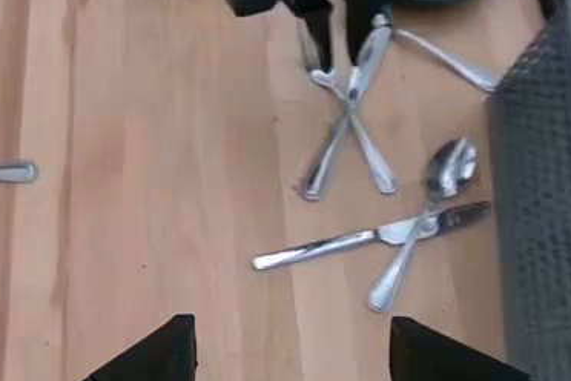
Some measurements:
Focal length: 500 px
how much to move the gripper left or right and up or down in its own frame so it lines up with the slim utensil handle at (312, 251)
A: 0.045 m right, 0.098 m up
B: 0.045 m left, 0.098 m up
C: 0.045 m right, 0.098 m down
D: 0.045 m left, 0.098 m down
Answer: C
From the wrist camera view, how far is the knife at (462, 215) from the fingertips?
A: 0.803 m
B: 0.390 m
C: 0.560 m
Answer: B
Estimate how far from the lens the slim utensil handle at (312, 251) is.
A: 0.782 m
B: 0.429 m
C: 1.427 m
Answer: B
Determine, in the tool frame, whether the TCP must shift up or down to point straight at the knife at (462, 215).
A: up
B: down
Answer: B
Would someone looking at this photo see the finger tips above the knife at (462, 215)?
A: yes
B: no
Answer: B
